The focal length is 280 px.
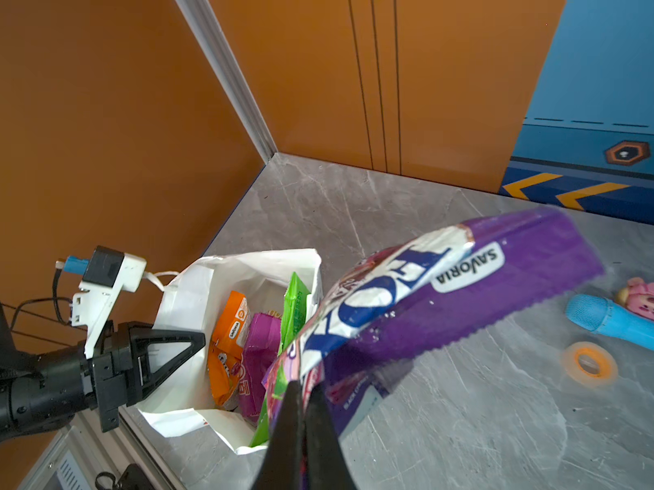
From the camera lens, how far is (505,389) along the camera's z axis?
429mm

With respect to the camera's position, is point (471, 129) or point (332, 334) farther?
point (471, 129)

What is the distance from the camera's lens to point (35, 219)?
0.429 metres

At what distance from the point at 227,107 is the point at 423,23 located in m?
0.489

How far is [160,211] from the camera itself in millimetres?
613

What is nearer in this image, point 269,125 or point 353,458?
point 353,458

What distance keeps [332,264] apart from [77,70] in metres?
0.560

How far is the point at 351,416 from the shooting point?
10.9 centimetres

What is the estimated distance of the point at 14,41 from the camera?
35.2cm

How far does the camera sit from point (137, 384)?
0.837ft

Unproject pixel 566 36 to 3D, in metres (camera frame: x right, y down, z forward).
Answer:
(0.297, -0.245, 0.366)

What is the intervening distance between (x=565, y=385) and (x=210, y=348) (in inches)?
19.00

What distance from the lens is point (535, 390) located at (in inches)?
16.56

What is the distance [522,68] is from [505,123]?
0.087 meters

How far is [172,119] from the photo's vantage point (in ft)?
1.898

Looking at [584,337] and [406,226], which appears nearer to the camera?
[584,337]

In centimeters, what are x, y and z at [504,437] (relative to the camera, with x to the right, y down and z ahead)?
(23.7, 24.4, 40.3)
